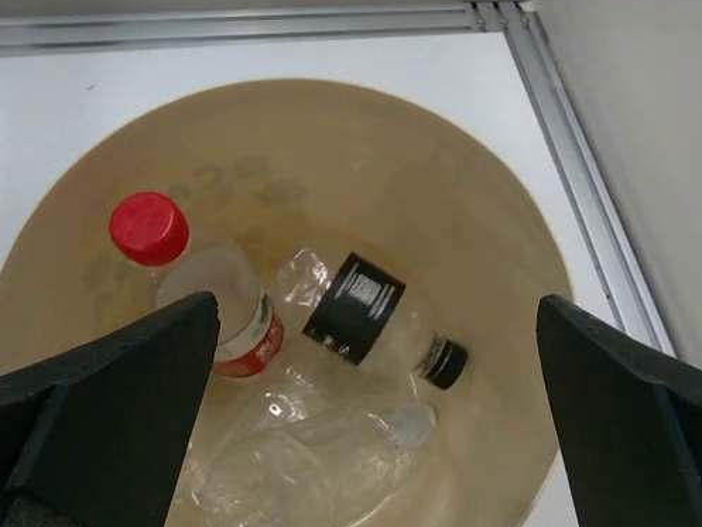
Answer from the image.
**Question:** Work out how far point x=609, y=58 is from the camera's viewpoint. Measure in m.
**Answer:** 0.524 m

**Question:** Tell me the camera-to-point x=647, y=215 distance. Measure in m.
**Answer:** 0.502 m

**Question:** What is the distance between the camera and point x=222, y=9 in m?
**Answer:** 0.643 m

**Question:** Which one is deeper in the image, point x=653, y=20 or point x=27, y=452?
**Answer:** Point x=653, y=20

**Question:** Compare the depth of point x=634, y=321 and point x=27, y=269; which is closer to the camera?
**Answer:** Point x=27, y=269

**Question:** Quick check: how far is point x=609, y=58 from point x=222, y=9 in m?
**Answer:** 0.435 m

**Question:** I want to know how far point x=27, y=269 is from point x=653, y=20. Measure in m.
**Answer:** 0.498 m

